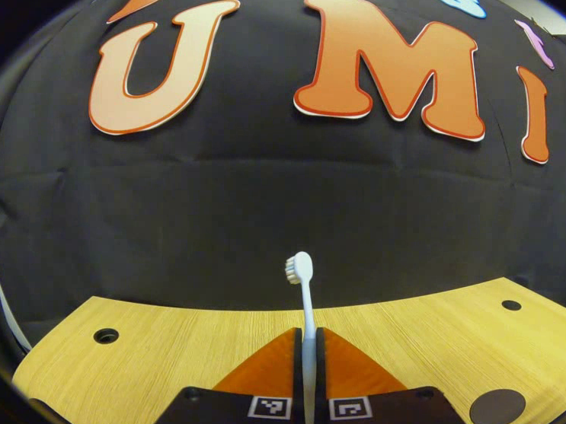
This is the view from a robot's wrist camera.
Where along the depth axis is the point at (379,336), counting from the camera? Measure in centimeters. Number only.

31.6

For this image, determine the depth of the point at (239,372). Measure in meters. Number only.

0.085

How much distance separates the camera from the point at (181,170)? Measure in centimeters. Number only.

35.9

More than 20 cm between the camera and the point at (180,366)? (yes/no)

yes

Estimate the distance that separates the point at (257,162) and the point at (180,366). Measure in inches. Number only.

14.1

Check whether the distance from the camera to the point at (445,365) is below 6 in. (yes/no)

no

